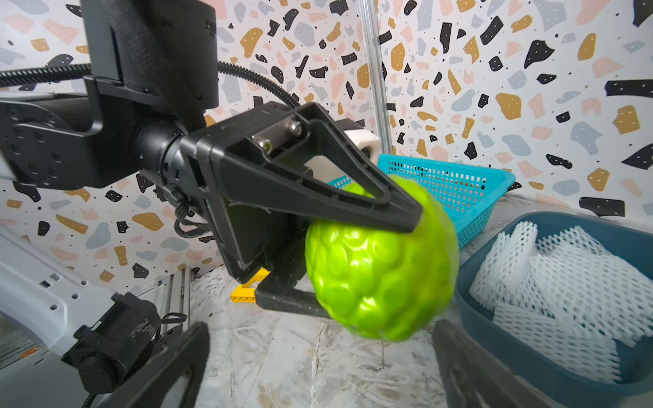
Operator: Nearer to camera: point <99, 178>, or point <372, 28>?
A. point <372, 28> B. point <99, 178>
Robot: B.
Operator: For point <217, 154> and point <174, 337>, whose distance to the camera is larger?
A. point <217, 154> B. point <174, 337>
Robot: B.
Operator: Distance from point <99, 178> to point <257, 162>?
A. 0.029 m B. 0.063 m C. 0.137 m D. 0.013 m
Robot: C.
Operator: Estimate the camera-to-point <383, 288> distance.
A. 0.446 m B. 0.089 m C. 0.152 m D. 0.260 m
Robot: B.
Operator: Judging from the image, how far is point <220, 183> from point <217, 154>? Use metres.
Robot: 0.012 m
